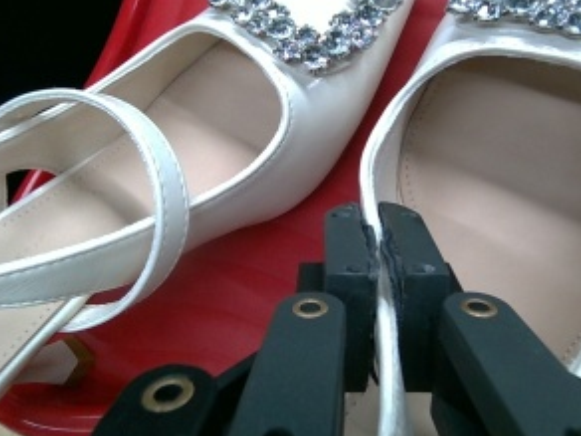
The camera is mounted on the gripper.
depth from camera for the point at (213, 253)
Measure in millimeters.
173 millimeters
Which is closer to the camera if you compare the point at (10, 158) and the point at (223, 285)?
the point at (10, 158)
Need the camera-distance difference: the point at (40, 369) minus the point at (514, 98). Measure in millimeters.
62 millimeters
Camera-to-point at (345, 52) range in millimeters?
124 millimeters
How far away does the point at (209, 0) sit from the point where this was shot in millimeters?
137 millimeters
